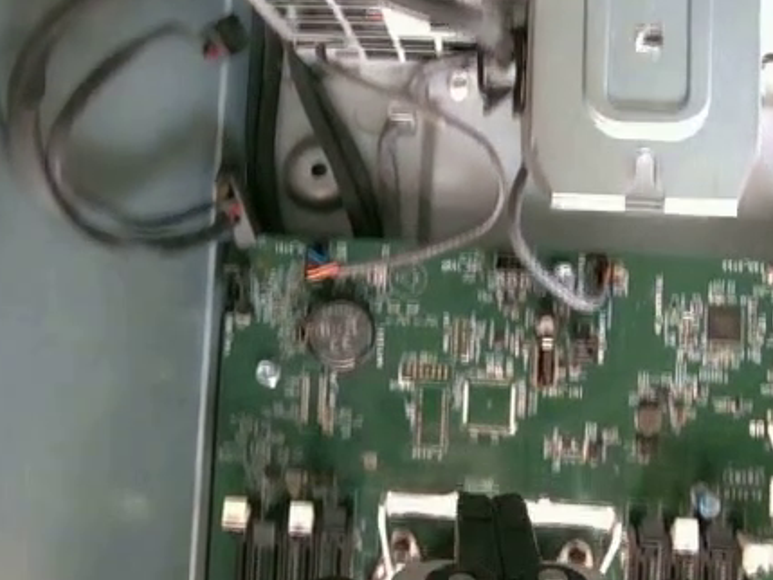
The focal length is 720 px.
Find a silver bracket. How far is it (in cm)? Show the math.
Position in the image: (642, 119)
Opposite edges: (534, 3), (757, 13)
Size in the image = sqrt((757 - 534)**2 + (13 - 3)**2) = 223 px
Real size ~ 4.8 cm
Distance = focal length * real size / size in the image = 720 * 4.8 / 223 = 15.5 cm
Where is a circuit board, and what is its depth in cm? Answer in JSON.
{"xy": [727, 407], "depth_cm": 22.5}
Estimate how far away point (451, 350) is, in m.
0.231
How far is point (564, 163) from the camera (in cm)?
15.0
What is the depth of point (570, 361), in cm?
22.8
